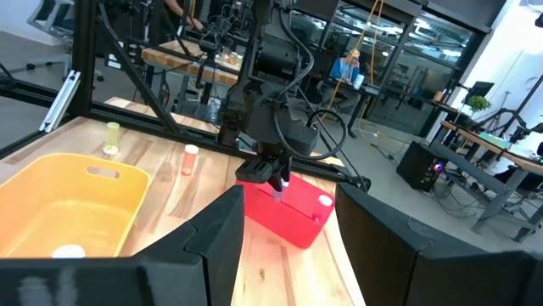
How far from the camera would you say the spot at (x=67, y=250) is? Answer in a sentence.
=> The spot at (x=67, y=250) lies at roughly 0.9 ft from the camera.
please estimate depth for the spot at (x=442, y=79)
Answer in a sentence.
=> The distance from the camera to the spot at (x=442, y=79) is 16.6 ft.
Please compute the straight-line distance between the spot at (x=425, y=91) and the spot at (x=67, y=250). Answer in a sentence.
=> The estimated distance from the spot at (x=67, y=250) to the spot at (x=425, y=91) is 19.2 ft.
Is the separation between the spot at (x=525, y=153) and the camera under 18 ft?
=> yep
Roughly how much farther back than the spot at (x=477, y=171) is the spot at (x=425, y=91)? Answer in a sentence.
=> The front-to-back separation from the spot at (x=477, y=171) back to the spot at (x=425, y=91) is 7.1 ft.
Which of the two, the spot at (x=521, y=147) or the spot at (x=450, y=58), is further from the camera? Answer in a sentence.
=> Of the spot at (x=521, y=147) and the spot at (x=450, y=58), the one with the larger depth is the spot at (x=450, y=58).
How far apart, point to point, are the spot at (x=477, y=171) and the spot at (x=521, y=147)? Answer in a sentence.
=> Measured point to point, the spot at (x=477, y=171) and the spot at (x=521, y=147) are 1.6 ft apart.
